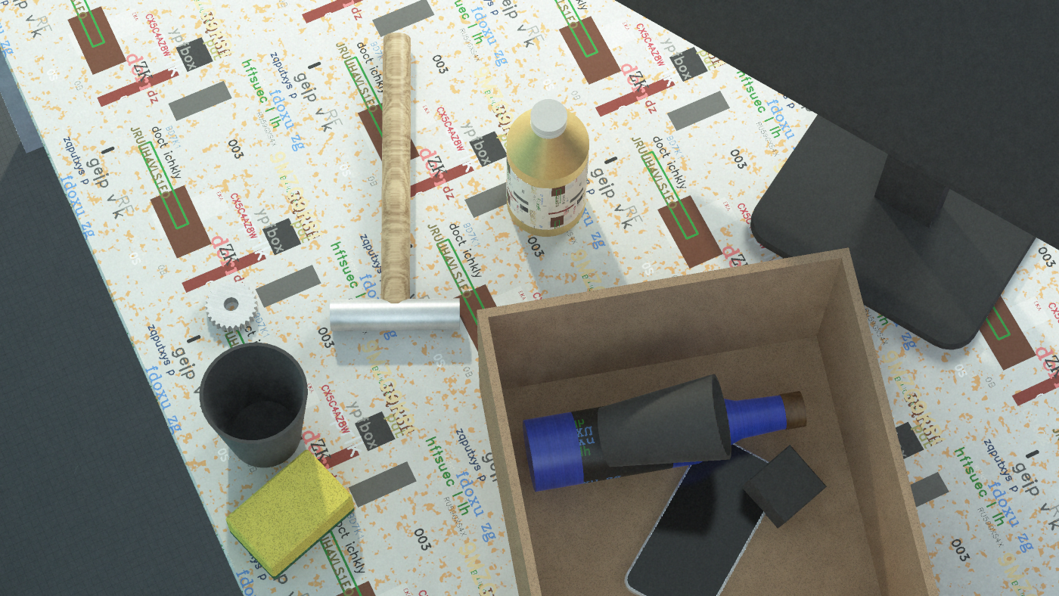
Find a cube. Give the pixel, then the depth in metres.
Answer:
[784, 486], 1.939 metres

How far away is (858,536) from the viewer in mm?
1976

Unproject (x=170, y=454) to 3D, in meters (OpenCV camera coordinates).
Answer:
(-0.443, 0.194, 2.945)

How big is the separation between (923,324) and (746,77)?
0.282 meters

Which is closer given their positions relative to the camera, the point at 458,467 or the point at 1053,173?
the point at 1053,173

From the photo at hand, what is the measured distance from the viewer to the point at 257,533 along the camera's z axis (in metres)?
1.940

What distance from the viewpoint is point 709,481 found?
1985mm

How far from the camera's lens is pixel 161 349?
2039mm

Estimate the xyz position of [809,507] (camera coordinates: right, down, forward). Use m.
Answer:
(0.233, 0.174, 1.985)

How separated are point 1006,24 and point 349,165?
636 millimetres

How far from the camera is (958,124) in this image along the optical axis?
1.884m

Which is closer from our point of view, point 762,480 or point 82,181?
point 762,480

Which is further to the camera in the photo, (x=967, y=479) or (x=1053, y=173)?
(x=967, y=479)

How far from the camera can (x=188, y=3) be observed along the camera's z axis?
7.121 ft

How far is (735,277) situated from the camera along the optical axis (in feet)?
6.197

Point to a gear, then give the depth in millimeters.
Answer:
(236, 315), 2040 millimeters

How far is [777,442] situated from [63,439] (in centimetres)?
123.0

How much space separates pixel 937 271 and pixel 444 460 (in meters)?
0.457

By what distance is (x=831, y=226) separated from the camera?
6.816 ft
